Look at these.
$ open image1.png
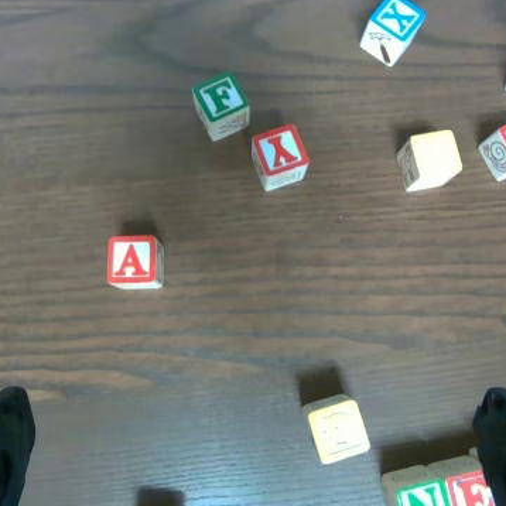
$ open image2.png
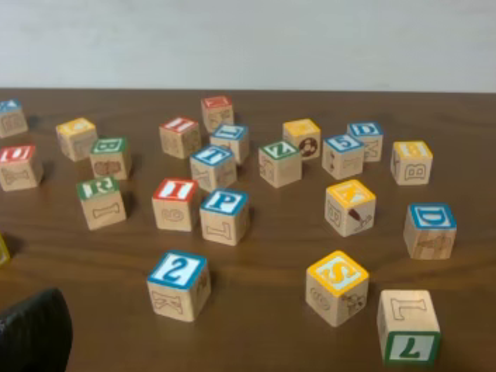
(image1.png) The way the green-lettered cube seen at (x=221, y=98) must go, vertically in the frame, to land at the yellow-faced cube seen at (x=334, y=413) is down.
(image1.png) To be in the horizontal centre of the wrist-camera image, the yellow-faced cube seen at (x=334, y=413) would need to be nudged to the left.
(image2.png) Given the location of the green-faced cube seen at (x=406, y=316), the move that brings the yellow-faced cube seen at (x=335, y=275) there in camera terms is 4 cm right, 2 cm down and 2 cm back.
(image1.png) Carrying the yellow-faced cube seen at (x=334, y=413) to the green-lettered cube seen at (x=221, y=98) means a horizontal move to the left in the frame.
